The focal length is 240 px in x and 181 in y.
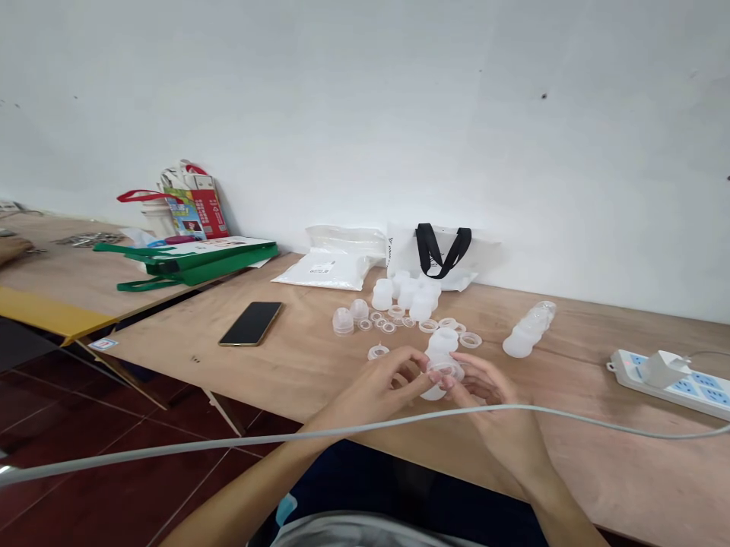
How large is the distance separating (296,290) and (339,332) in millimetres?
256

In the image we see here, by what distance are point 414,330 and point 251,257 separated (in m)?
0.616

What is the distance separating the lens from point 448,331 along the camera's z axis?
404mm

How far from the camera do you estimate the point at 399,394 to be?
0.250 meters

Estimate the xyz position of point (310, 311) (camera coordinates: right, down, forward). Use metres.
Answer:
(-0.132, 0.125, 0.609)

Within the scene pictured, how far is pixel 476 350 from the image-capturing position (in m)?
0.486

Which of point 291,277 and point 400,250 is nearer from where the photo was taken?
point 400,250

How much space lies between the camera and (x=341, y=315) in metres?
0.510

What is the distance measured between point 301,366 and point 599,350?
0.632 meters

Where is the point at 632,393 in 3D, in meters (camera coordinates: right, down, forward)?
(0.475, 0.281, 0.390)

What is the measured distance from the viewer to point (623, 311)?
652 mm

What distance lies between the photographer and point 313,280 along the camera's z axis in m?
0.700

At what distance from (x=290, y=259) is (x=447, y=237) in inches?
22.91

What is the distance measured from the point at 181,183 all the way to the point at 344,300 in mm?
712

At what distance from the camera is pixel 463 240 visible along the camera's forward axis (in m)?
0.552

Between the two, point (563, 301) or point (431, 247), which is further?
point (563, 301)

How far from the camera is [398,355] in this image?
0.281 metres

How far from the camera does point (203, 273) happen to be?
72.4cm

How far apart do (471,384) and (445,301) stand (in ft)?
1.298

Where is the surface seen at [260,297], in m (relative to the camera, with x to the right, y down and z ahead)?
(-0.274, 0.083, 0.666)
